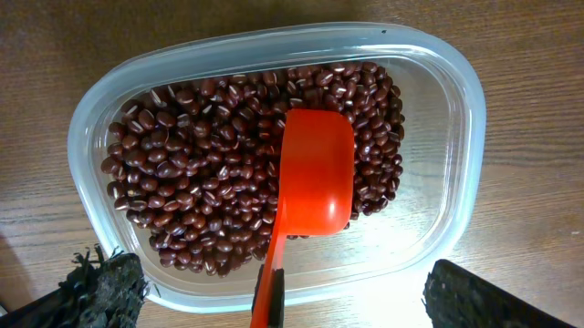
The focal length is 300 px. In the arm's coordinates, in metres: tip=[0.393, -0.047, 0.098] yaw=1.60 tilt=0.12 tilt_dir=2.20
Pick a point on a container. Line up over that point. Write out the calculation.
Container: at (386, 251)
Where the gripper would land: (282, 220)
Gap right in the image ≈ 0.086 m
Gap up in the image ≈ -0.081 m
Image right, in the arm's axes = (cos(yaw), sin(yaw)) = (cos(1.60), sin(1.60)) = (-0.029, 1.000)
Image up, in the arm's axes = (-sin(yaw), cos(yaw)) = (-1.000, -0.029)
Move = gap right * image right + gap up * image up = 0.086 * (-0.029, 1.000) + (-0.081) * (-1.000, -0.029) = (0.079, 0.088) m
New position = tip + move = (0.393, -0.047) + (0.079, 0.088) = (0.472, 0.041) m
Distance to move = sqrt(0.079^2 + 0.088^2) = 0.118 m
Lined up before the move (within 0.02 m)? 0.118 >= 0.02, so no
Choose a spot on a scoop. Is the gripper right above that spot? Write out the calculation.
Scoop: at (315, 199)
Where the gripper would land: (282, 220)
Gap right in the image ≈ 0.013 m
Gap up in the image ≈ 0.010 m
Image right, in the arm's axes = (cos(yaw), sin(yaw)) = (cos(1.60), sin(1.60)) = (-0.029, 1.000)
Image up, in the arm's axes = (-sin(yaw), cos(yaw)) = (-1.000, -0.029)
Move = gap right * image right + gap up * image up = 0.013 * (-0.029, 1.000) + 0.010 * (-1.000, -0.029) = (-0.010, 0.013) m
New position = tip + move = (0.393, -0.047) + (-0.010, 0.013) = (0.383, -0.034) m
Distance to move = sqrt((-0.010)^2 + 0.013^2) = 0.016 m
Lined up (within 0.02 m)? 0.016 < 0.02, so yes
